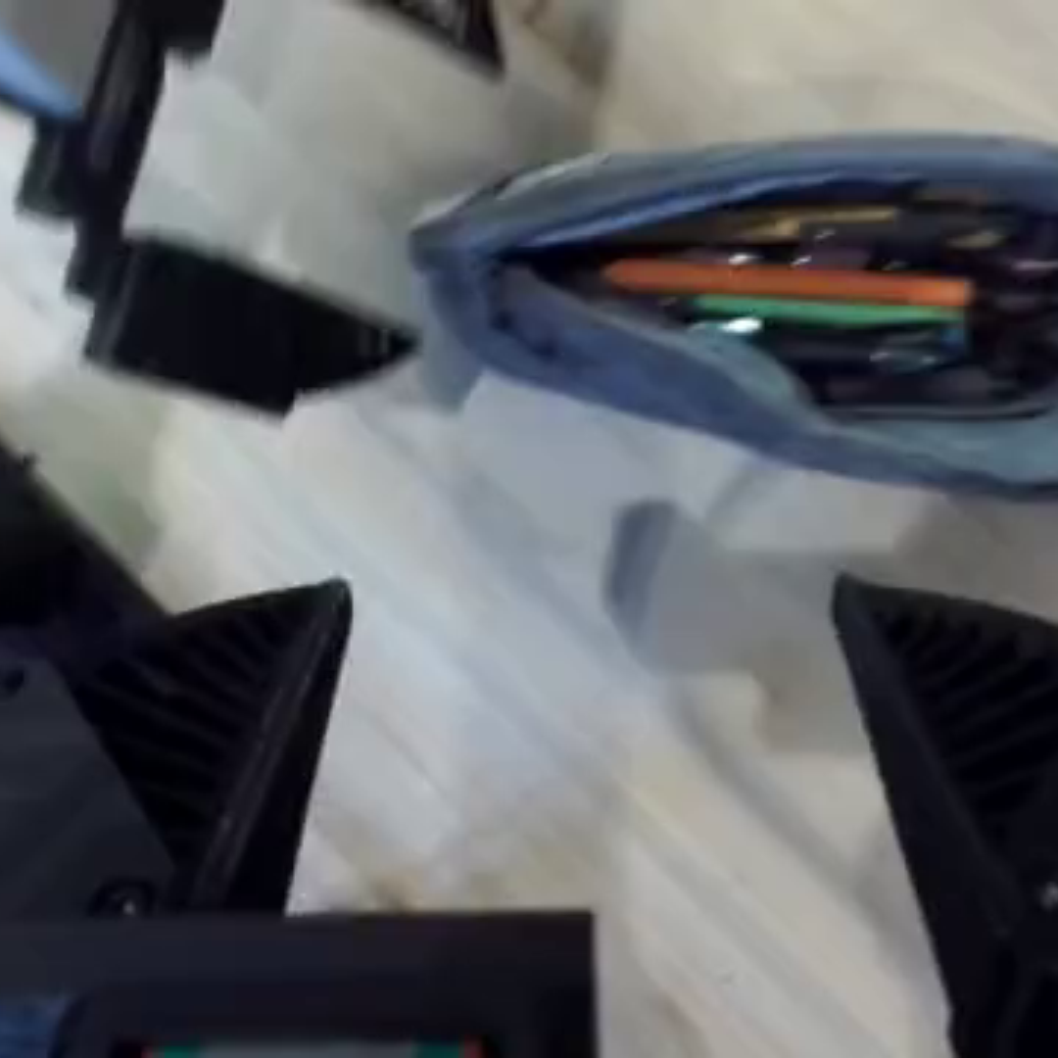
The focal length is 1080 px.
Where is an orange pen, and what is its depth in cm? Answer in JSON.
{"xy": [645, 277], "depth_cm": 33.7}
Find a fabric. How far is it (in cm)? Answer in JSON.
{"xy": [697, 383], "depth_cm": 33.0}
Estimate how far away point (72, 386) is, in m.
0.477
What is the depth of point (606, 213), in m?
0.309
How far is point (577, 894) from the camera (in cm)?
43.4
